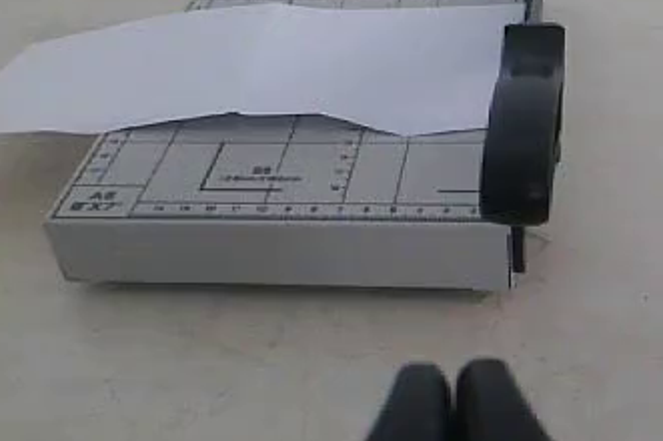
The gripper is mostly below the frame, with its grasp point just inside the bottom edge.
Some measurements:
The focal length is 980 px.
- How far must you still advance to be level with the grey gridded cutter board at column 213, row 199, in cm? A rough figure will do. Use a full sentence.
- Along the gripper's pointing direction, the grey gridded cutter board at column 213, row 199 lies ahead of the fingertips by 25 cm.
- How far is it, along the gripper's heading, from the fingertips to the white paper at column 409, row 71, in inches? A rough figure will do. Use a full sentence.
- For the fingertips to be even with the white paper at column 409, row 71, the arm must advance 13 in.
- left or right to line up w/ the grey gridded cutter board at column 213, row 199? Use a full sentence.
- Relative to my fingers, the grey gridded cutter board at column 213, row 199 is on my left.
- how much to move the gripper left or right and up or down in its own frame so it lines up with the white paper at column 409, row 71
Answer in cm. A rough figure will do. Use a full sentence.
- The alignment correction needed for the white paper at column 409, row 71 in the tool frame is 2 cm left and 4 cm down.
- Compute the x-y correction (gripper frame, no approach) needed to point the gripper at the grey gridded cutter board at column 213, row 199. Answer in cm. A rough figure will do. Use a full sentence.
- In the gripper's own frame, pointing the fingers straight at the grey gridded cutter board at column 213, row 199 calls for a shift of 9 cm left and 7 cm down.
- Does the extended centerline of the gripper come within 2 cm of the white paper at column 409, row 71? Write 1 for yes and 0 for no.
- 0
